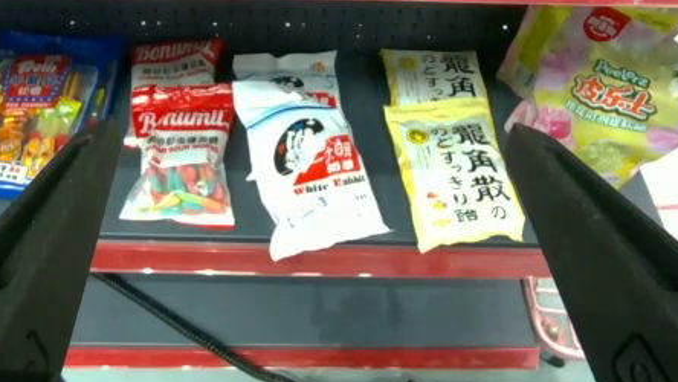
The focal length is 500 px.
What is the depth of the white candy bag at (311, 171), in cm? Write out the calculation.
Physical span ≈ 17.5 cm
Opposite edges: (292, 92), (330, 244)
Span in pixels = √((330 - 292)² + (244 - 92)²) = 157 px
Distance = focal length × physical span / span in pixels = 500 × 17.5 / 157 = 55.7 cm
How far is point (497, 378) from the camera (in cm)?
91.8
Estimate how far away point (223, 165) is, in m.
0.60
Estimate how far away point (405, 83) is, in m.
0.65
